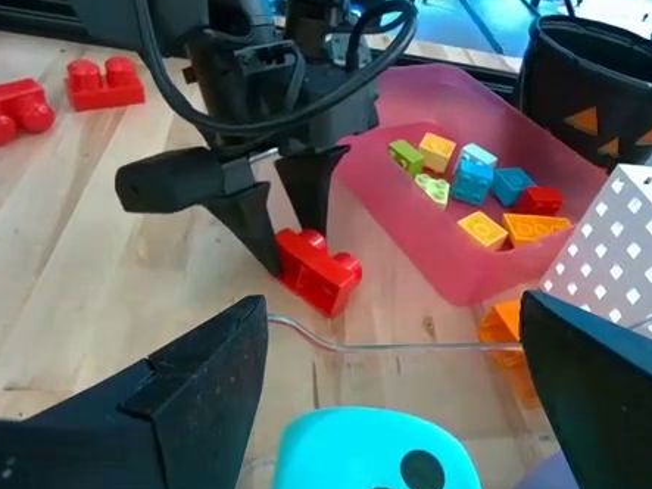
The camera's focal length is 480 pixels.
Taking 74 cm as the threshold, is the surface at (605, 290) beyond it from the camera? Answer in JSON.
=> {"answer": false}
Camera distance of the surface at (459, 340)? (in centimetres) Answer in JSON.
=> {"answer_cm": 33.4}
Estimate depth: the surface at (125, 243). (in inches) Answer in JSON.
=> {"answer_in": 13.8}
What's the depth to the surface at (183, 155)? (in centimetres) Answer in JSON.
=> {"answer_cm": 26.8}
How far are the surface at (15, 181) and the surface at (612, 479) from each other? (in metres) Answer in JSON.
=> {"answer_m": 0.422}
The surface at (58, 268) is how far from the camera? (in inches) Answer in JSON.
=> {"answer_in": 12.8}
